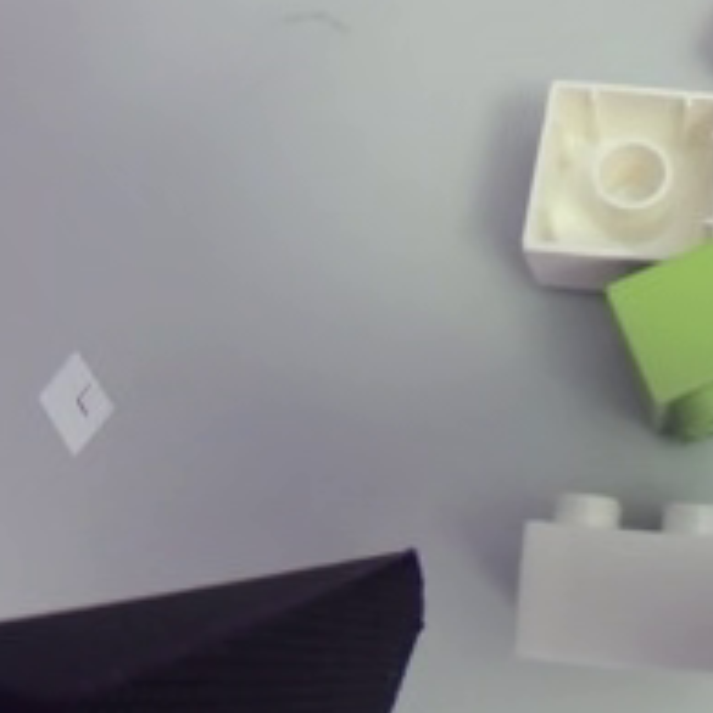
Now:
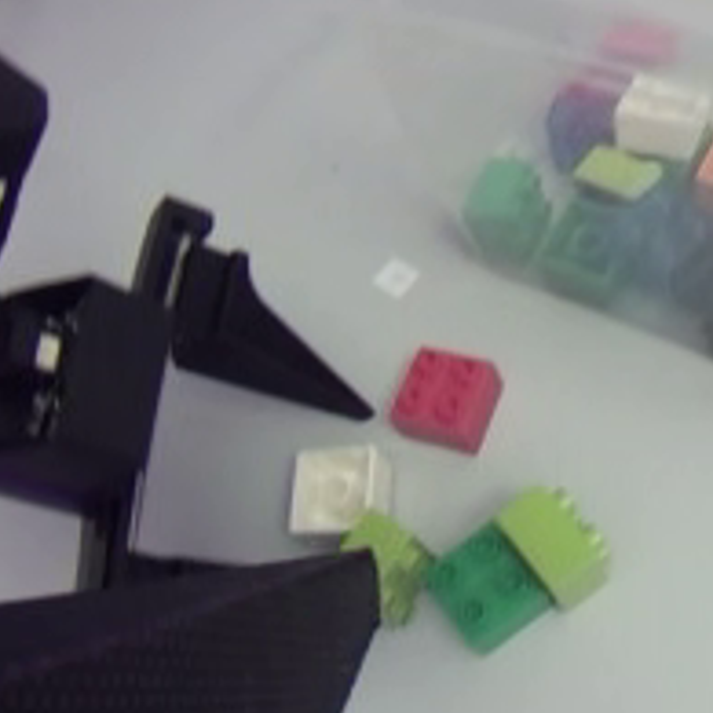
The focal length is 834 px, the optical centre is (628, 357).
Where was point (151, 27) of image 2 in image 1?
out of view
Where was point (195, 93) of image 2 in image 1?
out of view
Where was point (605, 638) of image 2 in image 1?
out of view
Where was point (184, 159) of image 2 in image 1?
out of view
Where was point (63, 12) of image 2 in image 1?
out of view
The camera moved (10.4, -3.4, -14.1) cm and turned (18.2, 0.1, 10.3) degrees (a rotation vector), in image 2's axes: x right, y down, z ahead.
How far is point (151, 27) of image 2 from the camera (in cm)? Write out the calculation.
Match in image 1: out of view, so can't triangulate
Depth by eye ≈ 50.1 cm
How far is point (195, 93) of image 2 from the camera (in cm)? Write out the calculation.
Match in image 1: out of view, so can't triangulate
Depth by eye ≈ 44.7 cm
